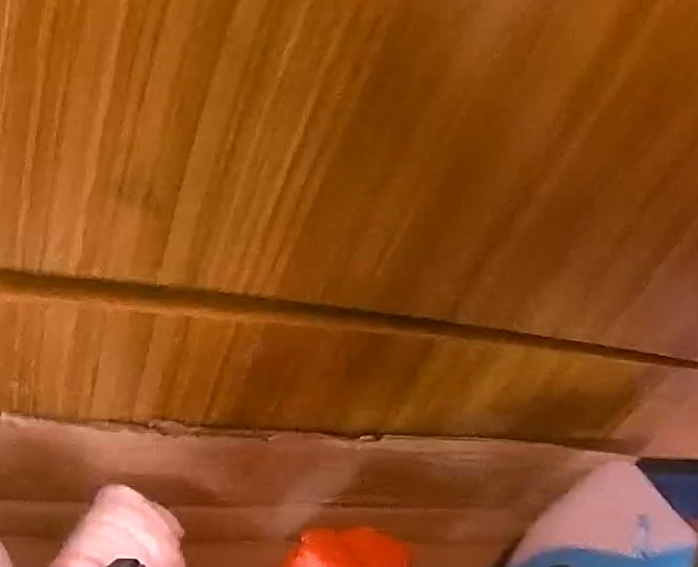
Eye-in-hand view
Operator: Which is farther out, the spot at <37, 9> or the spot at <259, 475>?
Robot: the spot at <259, 475>
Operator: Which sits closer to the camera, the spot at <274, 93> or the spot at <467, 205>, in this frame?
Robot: the spot at <274, 93>
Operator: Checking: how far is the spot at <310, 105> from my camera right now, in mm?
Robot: approx. 113mm
